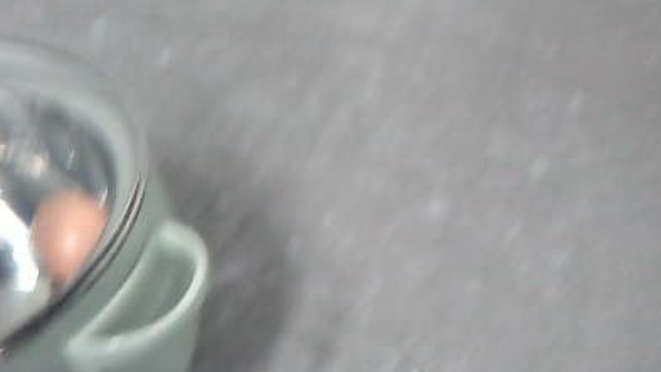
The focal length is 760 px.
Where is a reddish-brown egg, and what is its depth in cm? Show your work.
Position in the image: (64, 233)
Opposite edges: (45, 270), (83, 193)
Size in pixels = sqrt((83 - 45)**2 + (270 - 193)**2) = 86 px
Real size ~ 4.6 cm
Distance from the camera = focal length * real size / size in pixels = 760 * 4.6 / 86 = 40.7 cm
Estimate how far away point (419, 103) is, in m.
0.606
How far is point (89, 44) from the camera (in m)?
0.662
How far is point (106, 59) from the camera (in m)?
0.647
